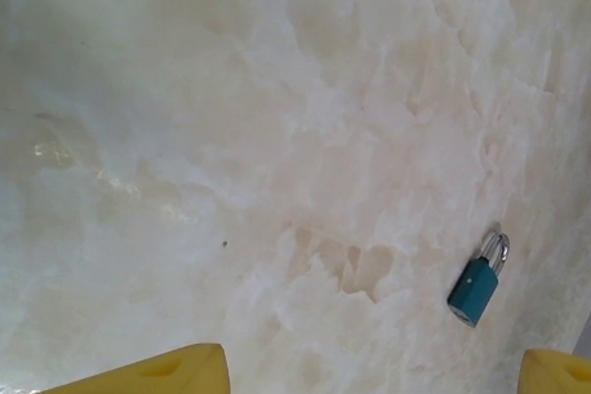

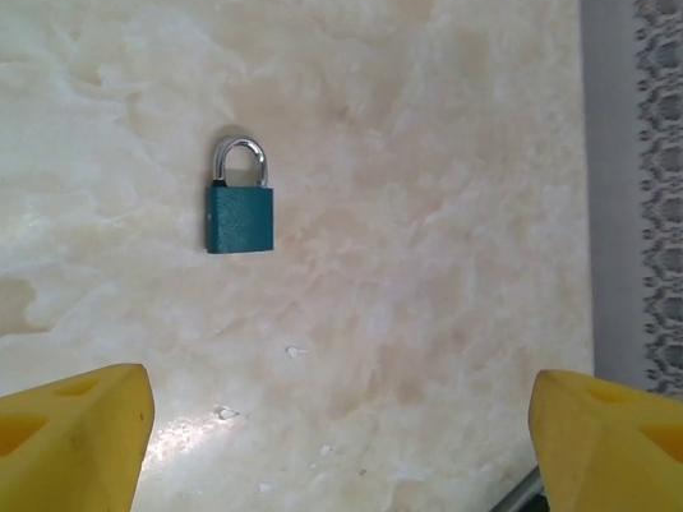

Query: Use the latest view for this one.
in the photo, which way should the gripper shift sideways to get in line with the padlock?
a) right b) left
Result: b
